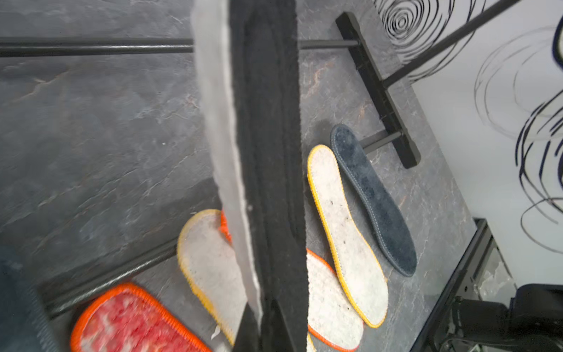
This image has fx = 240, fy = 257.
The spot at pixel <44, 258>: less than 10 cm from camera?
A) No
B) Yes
A)
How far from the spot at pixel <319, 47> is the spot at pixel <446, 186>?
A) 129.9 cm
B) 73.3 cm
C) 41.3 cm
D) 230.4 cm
C)
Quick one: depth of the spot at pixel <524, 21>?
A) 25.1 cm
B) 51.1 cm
B)
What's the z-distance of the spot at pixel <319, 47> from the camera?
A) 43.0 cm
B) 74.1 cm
A)
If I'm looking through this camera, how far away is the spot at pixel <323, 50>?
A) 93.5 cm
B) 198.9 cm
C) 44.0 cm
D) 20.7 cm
C)
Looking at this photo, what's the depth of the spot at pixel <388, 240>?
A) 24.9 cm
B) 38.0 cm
B)
